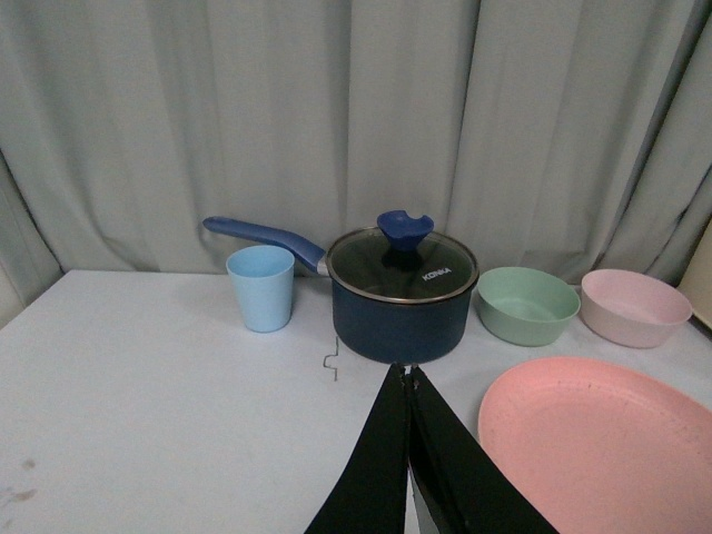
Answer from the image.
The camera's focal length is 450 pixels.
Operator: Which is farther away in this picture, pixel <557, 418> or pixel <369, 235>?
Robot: Pixel <369, 235>.
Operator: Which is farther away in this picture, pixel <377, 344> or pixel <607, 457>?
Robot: Pixel <377, 344>.
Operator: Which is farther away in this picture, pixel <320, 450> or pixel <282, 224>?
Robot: Pixel <282, 224>.
